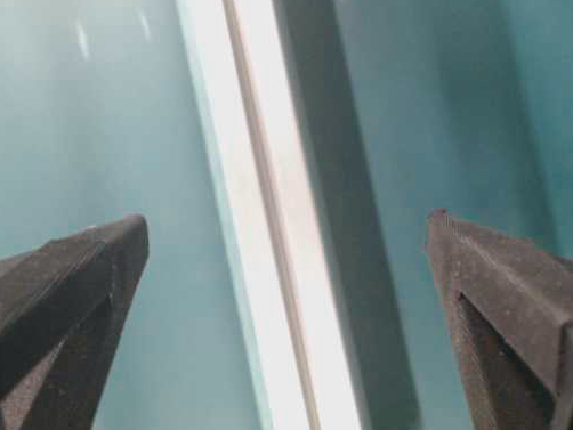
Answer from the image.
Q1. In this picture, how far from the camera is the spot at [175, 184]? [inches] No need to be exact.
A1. roughly 13in

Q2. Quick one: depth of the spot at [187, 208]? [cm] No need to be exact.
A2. roughly 33cm

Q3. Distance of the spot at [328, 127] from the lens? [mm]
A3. roughly 321mm

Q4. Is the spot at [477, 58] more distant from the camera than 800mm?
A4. nope

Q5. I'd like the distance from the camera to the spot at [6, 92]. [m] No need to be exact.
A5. roughly 0.34m

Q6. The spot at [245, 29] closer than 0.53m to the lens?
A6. yep

